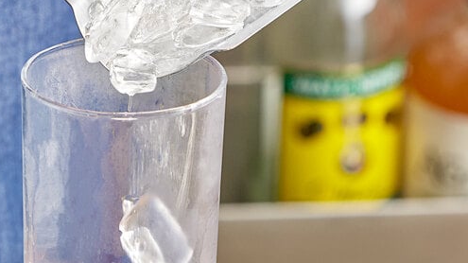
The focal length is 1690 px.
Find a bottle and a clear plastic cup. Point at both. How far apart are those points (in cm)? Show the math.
Bottle: pixel (343, 87), depth ≈ 110.6 cm
Clear plastic cup: pixel (120, 162), depth ≈ 58.7 cm
Gap in the image plane ≈ 11.3 cm
Depth gap = 110.6 - 58.7 = 51.9 cm
Distance = sqrt(gap in the image plane^2 + depth gap^2) = sqrt(11.3^2 + 51.9^2) = 53.1 cm
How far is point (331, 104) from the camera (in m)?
1.104
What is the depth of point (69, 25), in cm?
84.8
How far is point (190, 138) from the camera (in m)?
0.592
